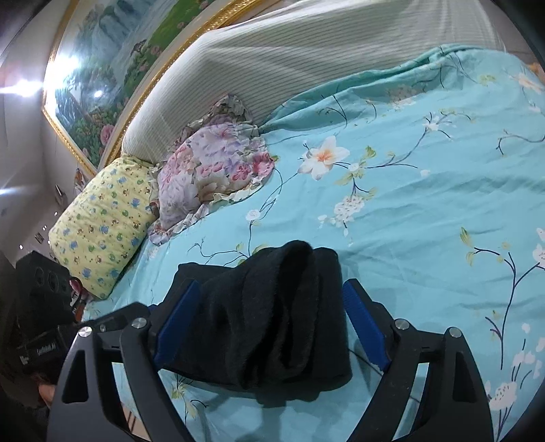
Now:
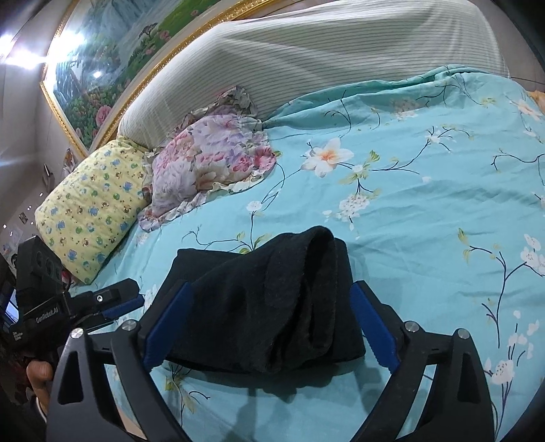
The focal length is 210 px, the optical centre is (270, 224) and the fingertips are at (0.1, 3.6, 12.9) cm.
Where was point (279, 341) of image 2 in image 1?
[253, 359]
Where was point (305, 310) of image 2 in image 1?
[281, 328]
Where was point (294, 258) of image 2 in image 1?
[266, 277]
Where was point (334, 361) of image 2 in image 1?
[317, 379]
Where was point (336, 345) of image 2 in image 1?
[316, 363]
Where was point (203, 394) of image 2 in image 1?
[202, 403]
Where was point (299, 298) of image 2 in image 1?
[273, 317]
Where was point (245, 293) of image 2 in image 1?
[226, 311]
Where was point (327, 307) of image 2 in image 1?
[305, 325]
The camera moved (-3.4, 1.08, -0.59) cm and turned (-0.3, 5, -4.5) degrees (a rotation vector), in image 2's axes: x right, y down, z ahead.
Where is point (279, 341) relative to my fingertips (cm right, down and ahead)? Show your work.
Match in image 1: (253, 359)
Lens distortion: too large to triangulate
Depth ≈ 12.3 cm
Right of the camera ≈ 0.5 cm
Down from the camera ≈ 7.7 cm
Offset = (right, down, depth) - fingertips = (0.5, 7.7, 12.3) - (0.1, 3.6, 12.9) = (0.4, 4.1, -0.6) cm
Between the fingers? no
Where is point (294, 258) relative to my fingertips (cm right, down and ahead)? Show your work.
Match in image 1: (266, 277)
Lens distortion: small
Corrected for the turn = (266, 277) rotated by (0.3, -5, 4.5) degrees = (243, 275)
Disparity in x = 243 - 294 = -51 px
Pixels from centre = 243 - 270 = -27 px
Depth = (focal length * move right - pixels from centre * move ahead) / disparity = (210 * (-3.4) - (-27) * (-0.59)) / (-51) = (-714 - 15.93) / (-51) = -729.93 / (-51) = 14.3 cm
Right of the camera = (x - centre x) * depth / focal length = (294 - 270) * 14.3 / 210 = 1.6 cm
Down from the camera = (y - centre y) * depth / focal length = (258 - 224) * 14.3 / 210 = 2.3 cm
Offset = (right, down, depth) - fingertips = (1.6, 2.3, 14.3) - (0.1, 3.6, 12.9) = (1.5, -1.3, 1.4) cm
Between the fingers? no
